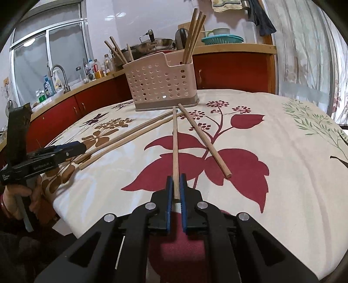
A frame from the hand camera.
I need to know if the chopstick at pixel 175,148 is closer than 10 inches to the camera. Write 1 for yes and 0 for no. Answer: 1
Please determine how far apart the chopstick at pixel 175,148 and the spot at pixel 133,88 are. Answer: ~10.0 inches.
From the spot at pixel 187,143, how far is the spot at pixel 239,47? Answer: ~20.1 inches.
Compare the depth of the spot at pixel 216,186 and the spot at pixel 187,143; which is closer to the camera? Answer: The spot at pixel 216,186.
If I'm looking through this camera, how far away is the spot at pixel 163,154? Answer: ~6.7 inches.
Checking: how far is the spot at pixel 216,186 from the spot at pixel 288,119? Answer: ~8.4 inches.
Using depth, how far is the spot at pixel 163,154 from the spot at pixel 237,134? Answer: ~4.3 inches.
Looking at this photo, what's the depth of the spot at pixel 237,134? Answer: ~7.0 inches.
